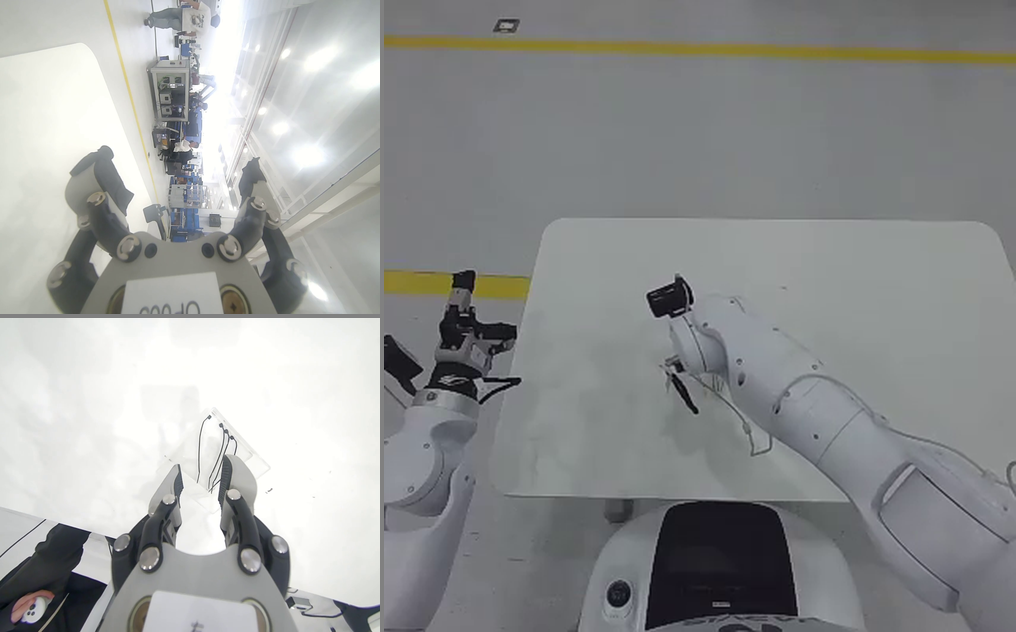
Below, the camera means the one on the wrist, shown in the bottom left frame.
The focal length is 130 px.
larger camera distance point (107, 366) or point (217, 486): point (217, 486)
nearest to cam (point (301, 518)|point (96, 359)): point (96, 359)
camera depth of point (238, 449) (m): 0.18
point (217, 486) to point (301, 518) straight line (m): 0.17
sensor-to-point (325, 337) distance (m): 0.13
